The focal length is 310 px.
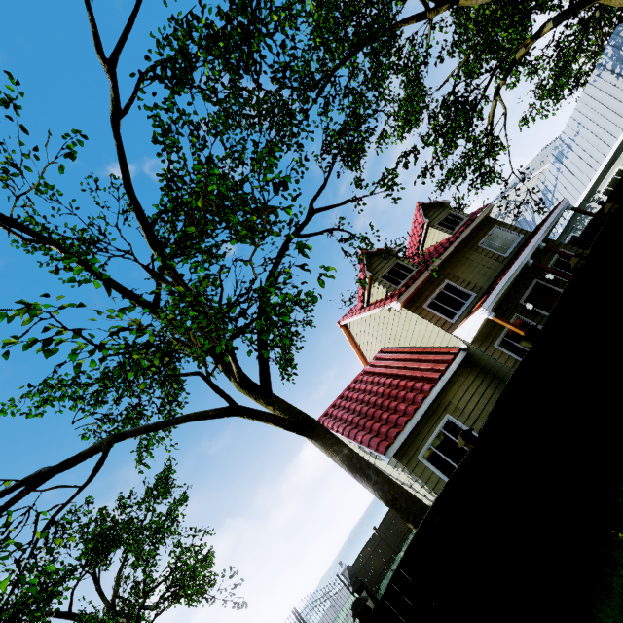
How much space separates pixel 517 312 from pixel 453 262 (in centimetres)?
355

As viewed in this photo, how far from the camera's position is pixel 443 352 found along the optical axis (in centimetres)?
1269

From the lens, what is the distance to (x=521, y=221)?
27.6 metres

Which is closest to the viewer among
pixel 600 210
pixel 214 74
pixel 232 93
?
pixel 214 74

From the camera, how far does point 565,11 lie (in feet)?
32.9

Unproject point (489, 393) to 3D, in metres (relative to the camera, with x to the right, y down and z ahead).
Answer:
(6.59, 3.05, 11.55)

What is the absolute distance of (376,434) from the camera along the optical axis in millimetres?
11102

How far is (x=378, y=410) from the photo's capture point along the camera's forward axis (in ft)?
39.8

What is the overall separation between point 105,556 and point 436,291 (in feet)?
73.4

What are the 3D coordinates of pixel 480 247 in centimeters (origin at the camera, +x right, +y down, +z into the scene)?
(818, -309, 1509)

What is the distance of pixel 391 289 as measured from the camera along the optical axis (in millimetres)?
13875

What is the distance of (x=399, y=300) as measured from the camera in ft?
42.2

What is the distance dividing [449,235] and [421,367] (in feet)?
24.3

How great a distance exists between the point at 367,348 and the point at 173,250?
14.5 metres

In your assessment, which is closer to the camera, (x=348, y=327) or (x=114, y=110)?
(x=114, y=110)

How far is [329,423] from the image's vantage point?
13.5m

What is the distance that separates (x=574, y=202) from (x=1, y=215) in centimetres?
2982

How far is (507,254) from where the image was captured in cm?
1464

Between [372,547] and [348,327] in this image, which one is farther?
[372,547]

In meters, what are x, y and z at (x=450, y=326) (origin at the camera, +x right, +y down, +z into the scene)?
(5.55, 0.60, 12.45)

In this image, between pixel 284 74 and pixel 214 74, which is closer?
pixel 214 74

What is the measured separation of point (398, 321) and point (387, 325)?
87 centimetres

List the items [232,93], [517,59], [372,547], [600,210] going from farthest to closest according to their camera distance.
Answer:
[372,547] → [600,210] → [517,59] → [232,93]
